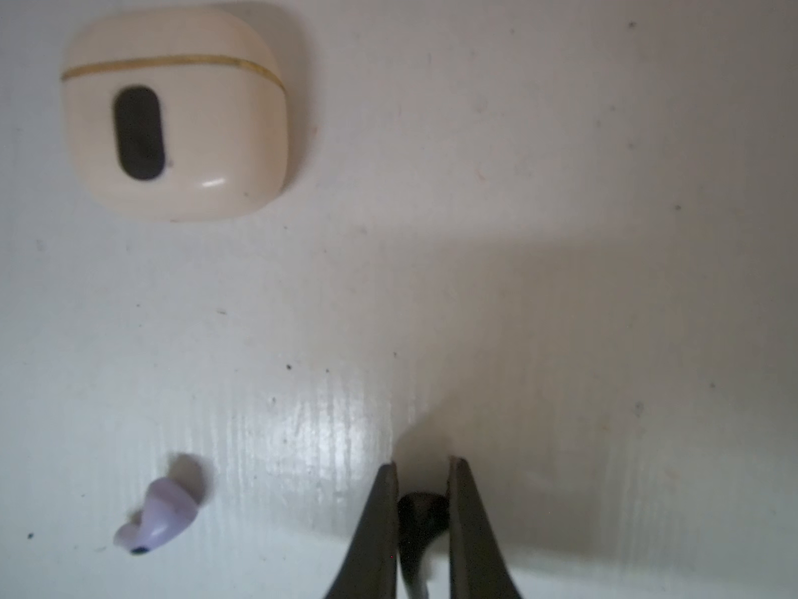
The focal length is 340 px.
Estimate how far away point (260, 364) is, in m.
0.099
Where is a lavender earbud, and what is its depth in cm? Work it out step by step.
Pixel: (158, 512)
Opposite edges: (139, 509), (177, 535)
Apparent span = √((177 - 139)² + (535 - 509)²) = 46 px
True span ≈ 1.3 cm
Distance from the camera = focal length · true span / apparent span = 340 · 1.3 / 46 = 9.6 cm
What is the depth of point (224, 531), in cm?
10.6
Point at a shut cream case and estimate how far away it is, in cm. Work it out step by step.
Pixel: (173, 111)
Opposite edges: (64, 123), (287, 106)
Apparent span = √((287 - 64)² + (123 - 106)²) = 224 px
True span ≈ 5.3 cm
Distance from the camera = focal length · true span / apparent span = 340 · 5.3 / 224 = 8.0 cm
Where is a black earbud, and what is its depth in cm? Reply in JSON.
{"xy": [420, 510], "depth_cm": 9.5}
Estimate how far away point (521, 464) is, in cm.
9.6
